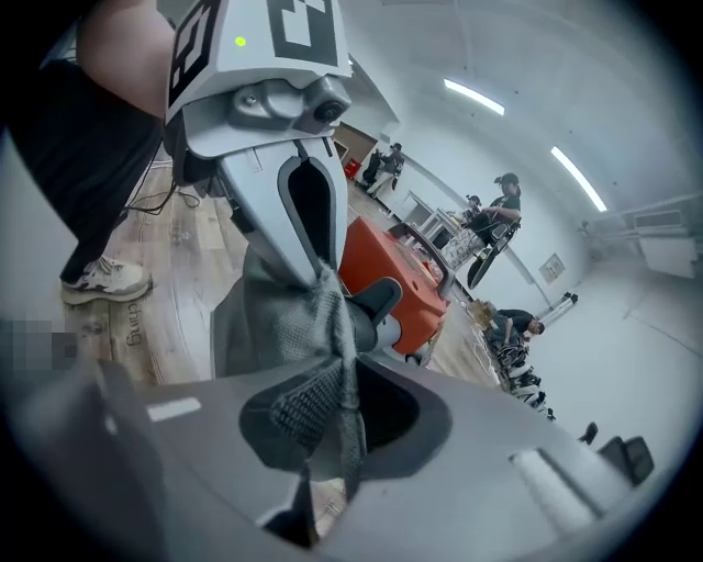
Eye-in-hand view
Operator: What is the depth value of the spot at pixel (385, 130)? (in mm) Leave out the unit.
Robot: 3301
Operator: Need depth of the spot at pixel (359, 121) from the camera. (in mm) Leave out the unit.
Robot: 3568
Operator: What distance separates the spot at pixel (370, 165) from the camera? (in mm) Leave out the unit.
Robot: 3544
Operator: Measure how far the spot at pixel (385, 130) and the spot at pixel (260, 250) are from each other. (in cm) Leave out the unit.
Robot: 490.9
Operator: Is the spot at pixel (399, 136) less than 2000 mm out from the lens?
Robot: No.
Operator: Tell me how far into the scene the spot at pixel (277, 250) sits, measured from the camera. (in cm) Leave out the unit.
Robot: 8.9
